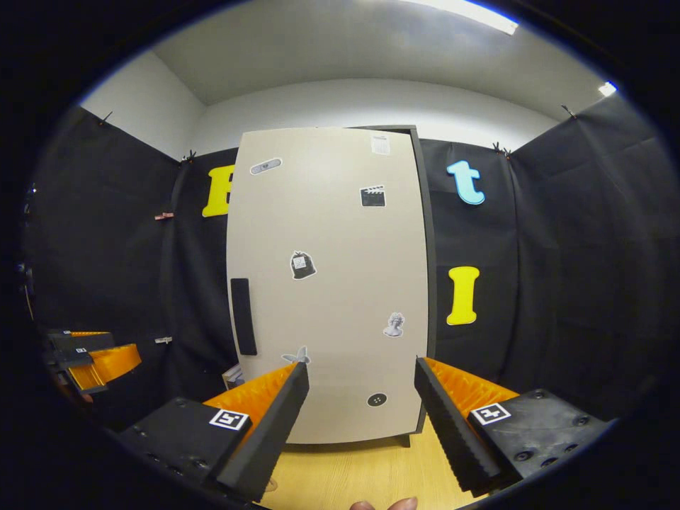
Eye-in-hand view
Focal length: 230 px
Q1. Pick the farther one: the point at (482, 352) or the point at (290, 206).
A1. the point at (482, 352)

Q2. i need the depth for the point at (405, 302)
A2. 0.371 m

Q3. The point at (477, 297): more than 0.53 m from the lens or not?
A3. yes

